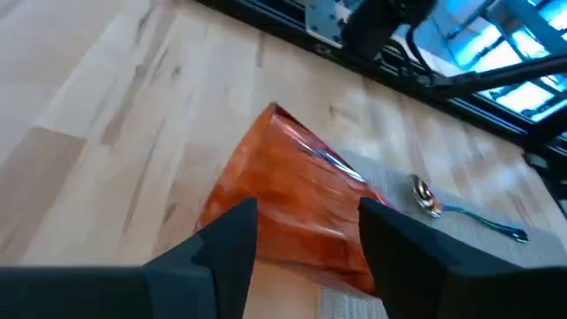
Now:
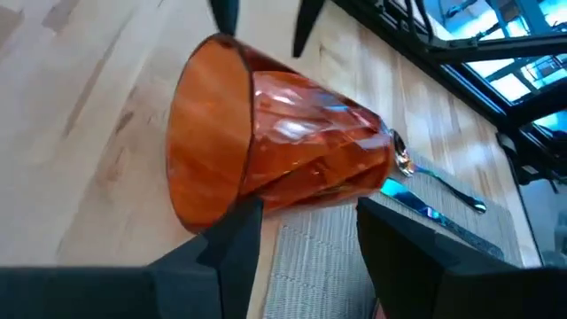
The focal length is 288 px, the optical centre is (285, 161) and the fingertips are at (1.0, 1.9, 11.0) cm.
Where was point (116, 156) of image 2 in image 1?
[166, 241]
